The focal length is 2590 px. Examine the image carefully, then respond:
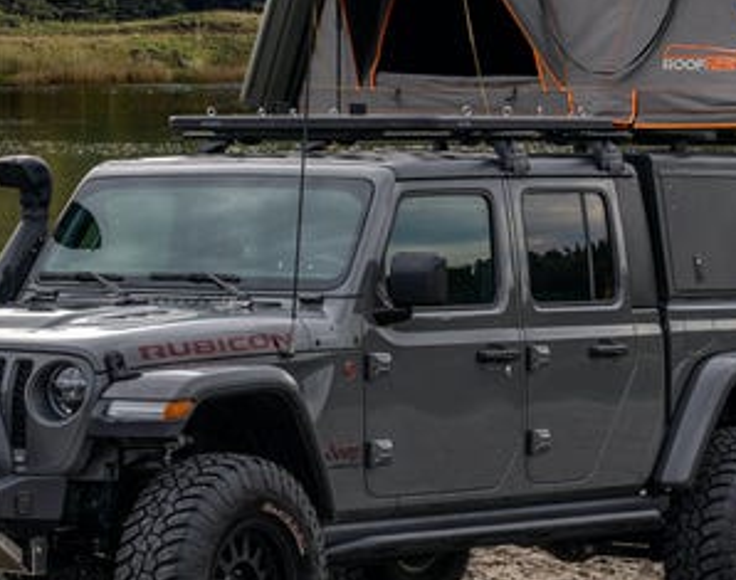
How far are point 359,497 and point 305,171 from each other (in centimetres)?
148

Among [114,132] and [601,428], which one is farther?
[114,132]

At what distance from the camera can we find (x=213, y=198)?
11.5 meters

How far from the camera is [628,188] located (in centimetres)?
1230

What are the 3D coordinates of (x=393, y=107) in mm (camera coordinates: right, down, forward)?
(169, -1192, 16863)

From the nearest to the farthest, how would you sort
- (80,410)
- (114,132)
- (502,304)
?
1. (80,410)
2. (502,304)
3. (114,132)

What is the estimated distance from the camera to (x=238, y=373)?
1008 centimetres

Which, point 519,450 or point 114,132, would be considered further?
point 114,132

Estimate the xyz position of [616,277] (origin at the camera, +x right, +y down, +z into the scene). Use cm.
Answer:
(116, -6, 1207)

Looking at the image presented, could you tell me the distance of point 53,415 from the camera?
9.86 m

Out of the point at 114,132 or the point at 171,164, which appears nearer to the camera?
the point at 171,164

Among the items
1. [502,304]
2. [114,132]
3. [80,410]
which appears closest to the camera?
[80,410]

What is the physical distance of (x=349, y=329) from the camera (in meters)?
10.8

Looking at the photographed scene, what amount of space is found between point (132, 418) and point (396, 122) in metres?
2.59

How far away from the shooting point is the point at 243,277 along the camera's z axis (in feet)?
36.4

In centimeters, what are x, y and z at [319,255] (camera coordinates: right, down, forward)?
(-21, -15, 1108)

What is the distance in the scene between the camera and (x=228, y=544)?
33.1ft

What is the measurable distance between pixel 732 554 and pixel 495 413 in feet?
5.15

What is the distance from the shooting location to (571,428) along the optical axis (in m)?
11.8

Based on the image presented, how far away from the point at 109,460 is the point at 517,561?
6.32 metres

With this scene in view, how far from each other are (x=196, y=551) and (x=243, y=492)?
0.33 meters

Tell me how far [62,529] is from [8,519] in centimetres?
24

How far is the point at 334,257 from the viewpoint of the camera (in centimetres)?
1104
